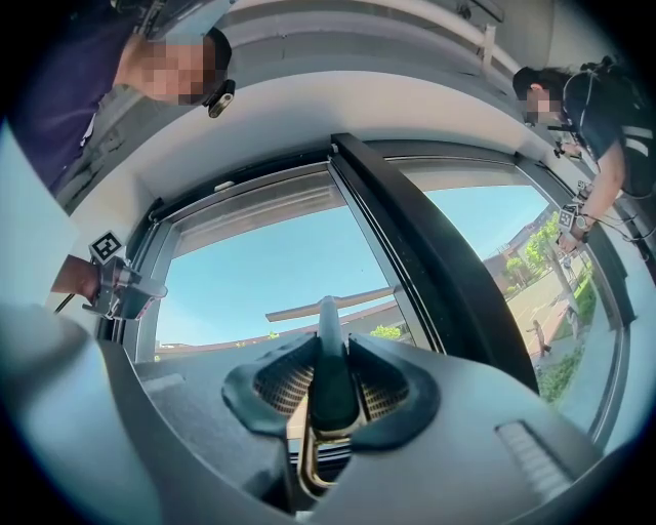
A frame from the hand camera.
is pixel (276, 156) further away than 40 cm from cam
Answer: Yes
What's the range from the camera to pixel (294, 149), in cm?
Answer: 50.6
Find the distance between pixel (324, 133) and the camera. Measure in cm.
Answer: 48.3
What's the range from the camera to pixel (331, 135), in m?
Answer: 0.491
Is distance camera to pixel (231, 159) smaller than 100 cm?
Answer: Yes
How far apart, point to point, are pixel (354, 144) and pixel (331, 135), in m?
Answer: 0.128
